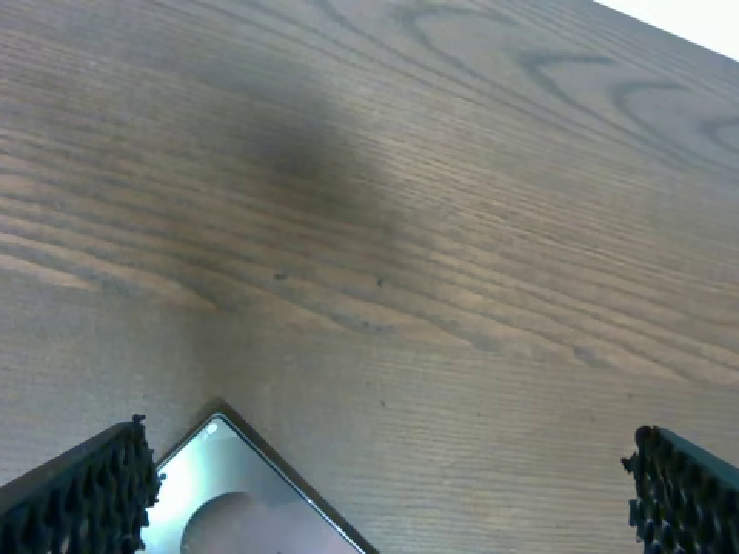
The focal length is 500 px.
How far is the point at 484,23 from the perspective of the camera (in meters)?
0.414

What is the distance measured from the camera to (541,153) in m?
0.392

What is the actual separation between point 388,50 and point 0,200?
267 millimetres

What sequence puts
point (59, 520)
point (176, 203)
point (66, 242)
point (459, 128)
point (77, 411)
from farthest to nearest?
point (459, 128), point (176, 203), point (66, 242), point (77, 411), point (59, 520)

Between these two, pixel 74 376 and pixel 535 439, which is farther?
pixel 535 439

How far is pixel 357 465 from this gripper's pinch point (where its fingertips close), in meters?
0.206

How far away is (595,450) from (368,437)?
161 mm

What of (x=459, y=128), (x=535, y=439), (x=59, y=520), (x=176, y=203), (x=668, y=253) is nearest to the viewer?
(x=59, y=520)

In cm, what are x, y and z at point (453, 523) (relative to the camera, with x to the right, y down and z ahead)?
(5.0, 14.6, 29.2)

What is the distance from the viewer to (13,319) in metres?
0.262

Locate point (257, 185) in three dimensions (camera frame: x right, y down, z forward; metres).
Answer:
(-0.069, -0.057, 0.318)

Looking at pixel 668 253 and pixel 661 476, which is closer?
pixel 661 476

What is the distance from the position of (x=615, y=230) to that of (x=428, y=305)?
0.182 meters

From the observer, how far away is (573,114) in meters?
0.415

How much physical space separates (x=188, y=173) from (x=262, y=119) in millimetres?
61

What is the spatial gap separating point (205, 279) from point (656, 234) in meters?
0.355

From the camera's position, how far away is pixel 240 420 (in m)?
0.277

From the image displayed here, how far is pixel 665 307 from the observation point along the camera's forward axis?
38.5 cm

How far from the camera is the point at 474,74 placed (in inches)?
15.56

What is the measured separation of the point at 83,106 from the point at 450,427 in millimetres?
289

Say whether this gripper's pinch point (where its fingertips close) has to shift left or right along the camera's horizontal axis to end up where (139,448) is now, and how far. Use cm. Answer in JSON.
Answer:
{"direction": "left", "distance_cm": 4.8}

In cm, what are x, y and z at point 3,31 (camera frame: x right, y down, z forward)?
(-21.0, -14.1, 30.2)

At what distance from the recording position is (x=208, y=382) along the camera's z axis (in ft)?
0.913

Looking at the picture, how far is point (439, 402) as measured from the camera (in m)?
0.311

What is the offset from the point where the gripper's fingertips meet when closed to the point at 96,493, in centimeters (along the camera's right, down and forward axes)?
(-4.9, 0.0, -1.4)

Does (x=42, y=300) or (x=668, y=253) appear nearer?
(x=42, y=300)

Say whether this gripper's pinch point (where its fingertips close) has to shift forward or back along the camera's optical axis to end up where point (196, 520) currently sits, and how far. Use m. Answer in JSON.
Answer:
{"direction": "forward", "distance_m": 0.157}
